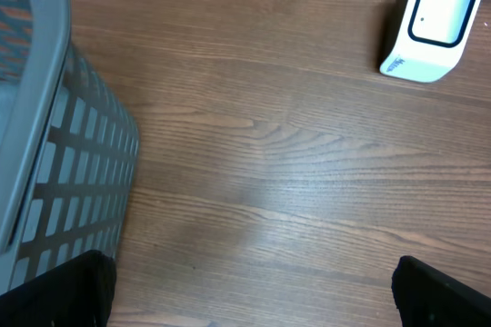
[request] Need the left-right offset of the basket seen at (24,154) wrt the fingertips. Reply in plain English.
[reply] Maybe 10.3 cm to the left.
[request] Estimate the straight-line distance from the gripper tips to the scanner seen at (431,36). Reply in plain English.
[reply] The scanner seen at (431,36) is 41.8 cm away.
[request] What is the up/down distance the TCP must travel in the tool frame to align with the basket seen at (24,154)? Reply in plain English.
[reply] Roughly 1.7 cm up.
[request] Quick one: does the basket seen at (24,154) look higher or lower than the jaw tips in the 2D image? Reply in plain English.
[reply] The basket seen at (24,154) is higher in the 2D image.
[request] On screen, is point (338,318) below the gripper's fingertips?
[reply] Yes.
